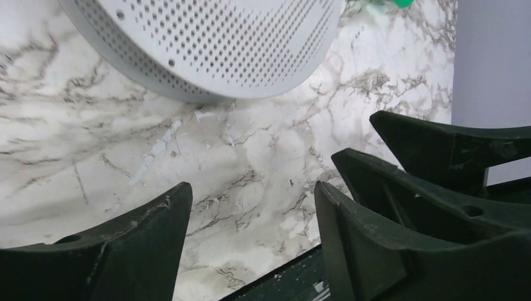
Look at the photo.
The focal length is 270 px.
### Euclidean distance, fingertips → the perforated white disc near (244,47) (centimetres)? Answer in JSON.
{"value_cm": 9}

